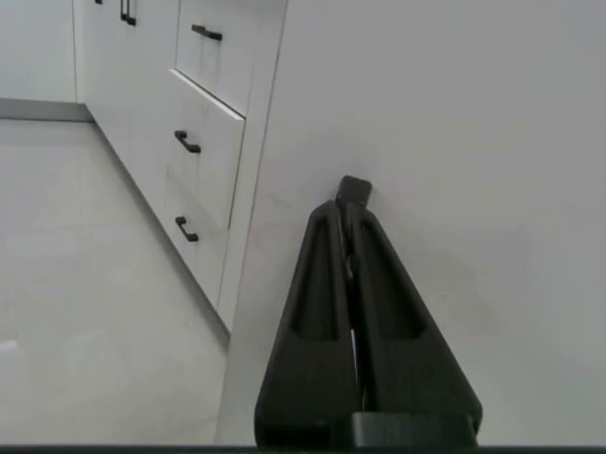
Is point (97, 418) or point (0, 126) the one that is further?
point (0, 126)

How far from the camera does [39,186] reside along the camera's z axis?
54.38 inches

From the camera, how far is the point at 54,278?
1.021m

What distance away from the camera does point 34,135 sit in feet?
5.690

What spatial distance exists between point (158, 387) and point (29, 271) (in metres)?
0.495

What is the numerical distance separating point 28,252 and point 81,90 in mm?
934

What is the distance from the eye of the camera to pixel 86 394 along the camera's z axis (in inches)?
30.42

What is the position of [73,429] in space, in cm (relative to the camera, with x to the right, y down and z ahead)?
(-39.7, 35.2, 71.3)

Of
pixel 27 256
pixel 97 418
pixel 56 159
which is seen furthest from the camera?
pixel 56 159

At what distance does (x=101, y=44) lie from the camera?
4.692ft

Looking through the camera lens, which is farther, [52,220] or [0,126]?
[0,126]

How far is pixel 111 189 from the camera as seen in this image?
143.7 centimetres

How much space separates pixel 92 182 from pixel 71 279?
1.797ft

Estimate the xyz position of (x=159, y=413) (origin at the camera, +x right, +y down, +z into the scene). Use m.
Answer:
(-0.266, 0.346, 0.763)

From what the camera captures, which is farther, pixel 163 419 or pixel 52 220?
pixel 52 220

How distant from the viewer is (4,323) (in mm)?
879

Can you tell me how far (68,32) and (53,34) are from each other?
5.4 cm

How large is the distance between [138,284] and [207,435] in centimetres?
46.1

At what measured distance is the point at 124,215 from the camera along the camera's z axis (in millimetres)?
1310

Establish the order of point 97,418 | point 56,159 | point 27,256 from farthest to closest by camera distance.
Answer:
point 56,159
point 27,256
point 97,418

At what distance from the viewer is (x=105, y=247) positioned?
1152 millimetres

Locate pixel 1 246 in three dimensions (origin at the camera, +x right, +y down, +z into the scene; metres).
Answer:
(-0.795, 0.052, 1.092)

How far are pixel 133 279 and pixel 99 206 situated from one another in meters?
0.403
